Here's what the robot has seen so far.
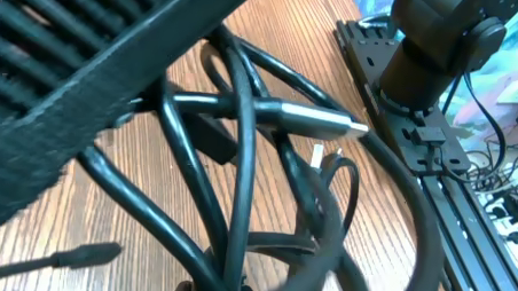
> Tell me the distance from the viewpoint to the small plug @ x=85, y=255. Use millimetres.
Somewhere near 283 mm.
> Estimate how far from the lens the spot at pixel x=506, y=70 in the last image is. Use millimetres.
It's 1316 mm away.
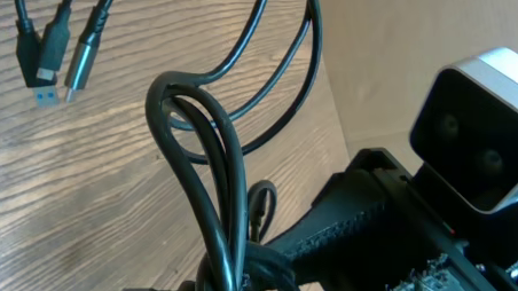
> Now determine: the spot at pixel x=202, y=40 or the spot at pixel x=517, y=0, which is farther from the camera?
I think the spot at pixel x=517, y=0.
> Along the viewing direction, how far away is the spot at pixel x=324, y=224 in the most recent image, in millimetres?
That's 148 mm.
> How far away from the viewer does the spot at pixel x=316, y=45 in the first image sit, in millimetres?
It's about 512 mm away.
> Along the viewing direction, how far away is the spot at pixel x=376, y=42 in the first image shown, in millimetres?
Somewhere near 491 mm.
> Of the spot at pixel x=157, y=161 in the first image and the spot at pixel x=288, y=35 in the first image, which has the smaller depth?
The spot at pixel x=157, y=161 in the first image, it seems.
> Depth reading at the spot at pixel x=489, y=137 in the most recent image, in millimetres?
The spot at pixel x=489, y=137 in the most recent image sits about 129 mm away.
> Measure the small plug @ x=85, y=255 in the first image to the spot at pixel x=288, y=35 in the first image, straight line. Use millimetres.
approx 374 mm
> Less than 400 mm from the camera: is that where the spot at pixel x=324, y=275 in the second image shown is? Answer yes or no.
yes
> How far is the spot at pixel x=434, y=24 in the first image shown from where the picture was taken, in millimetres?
324 mm, roughly.
